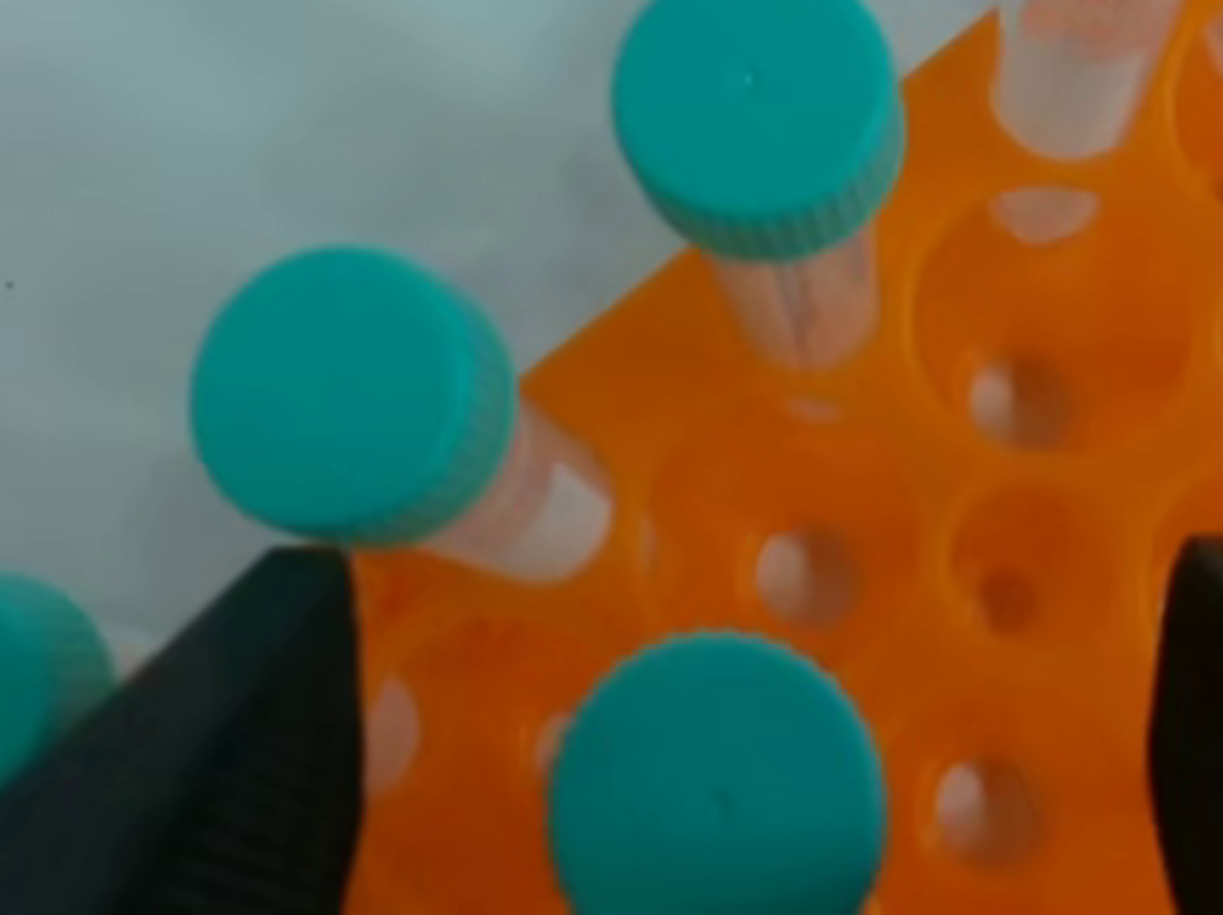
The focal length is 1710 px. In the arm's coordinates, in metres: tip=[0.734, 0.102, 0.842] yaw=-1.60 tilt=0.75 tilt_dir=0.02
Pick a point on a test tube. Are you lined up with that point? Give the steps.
Test tube: at (716, 783)
Spot straight below the gripper: (763, 665)
Gap right in the picture ≈ -0.003 m
Gap up in the picture ≈ -0.009 m
Picture right, in the arm's axes = (cos(yaw), sin(yaw)) = (cos(-1.60), sin(-1.60)) = (-0.029, -1.000)
Picture up, in the arm's axes = (-sin(yaw), cos(yaw)) = (1.000, -0.029)
Move = gap right × picture right + gap up × picture up = -0.003 × (-0.029, -1.000) + (-0.009) × (1.000, -0.029) = (-0.009, 0.003) m
New position = tip + move = (0.734, 0.102) + (-0.009, 0.003) = (0.725, 0.105) m
Distance to move = √((-0.009)² + 0.003²) = 0.009 m
Lined up (within 0.02 m)? 0.009 < 0.02, so yes
